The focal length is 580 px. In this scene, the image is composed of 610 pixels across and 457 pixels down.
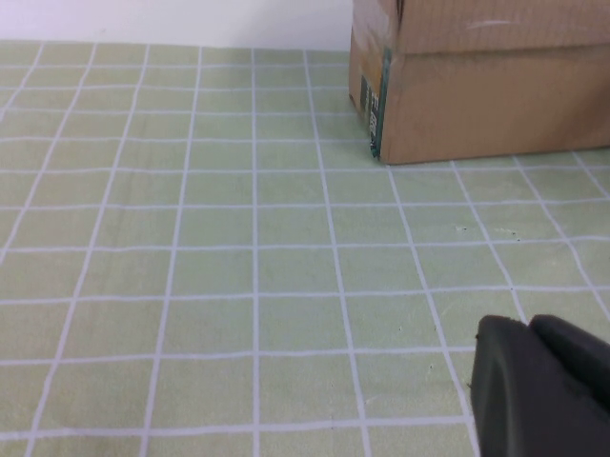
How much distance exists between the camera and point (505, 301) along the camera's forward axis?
32.5 cm

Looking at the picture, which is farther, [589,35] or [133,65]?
[133,65]

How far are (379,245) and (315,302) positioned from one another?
0.06 metres

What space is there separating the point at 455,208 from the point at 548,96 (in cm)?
10.3

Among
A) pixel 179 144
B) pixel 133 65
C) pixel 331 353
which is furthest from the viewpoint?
pixel 133 65

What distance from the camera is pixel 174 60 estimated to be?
21.19 inches

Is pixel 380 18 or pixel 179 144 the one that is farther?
pixel 179 144

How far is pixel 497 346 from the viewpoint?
0.10 meters

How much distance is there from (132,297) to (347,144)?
0.21m

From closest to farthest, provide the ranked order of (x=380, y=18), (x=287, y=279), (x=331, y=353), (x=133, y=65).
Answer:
(x=331, y=353), (x=287, y=279), (x=380, y=18), (x=133, y=65)

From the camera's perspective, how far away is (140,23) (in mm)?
545

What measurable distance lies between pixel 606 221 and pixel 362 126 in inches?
7.41

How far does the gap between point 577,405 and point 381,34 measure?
1.122ft

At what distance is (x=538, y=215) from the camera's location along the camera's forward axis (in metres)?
0.38

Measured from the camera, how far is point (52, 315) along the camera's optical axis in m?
0.31

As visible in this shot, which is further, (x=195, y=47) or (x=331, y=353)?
(x=195, y=47)

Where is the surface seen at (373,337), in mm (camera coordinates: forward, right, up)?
(303, 37, -50)

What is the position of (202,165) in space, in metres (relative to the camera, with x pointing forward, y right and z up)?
(0.416, -0.071, 0.055)

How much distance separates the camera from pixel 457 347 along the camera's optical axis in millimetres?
300

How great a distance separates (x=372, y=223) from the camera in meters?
0.37

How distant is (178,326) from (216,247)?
63 mm

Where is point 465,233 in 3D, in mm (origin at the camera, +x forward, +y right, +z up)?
(367, 104, 5)

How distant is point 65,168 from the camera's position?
0.41 m
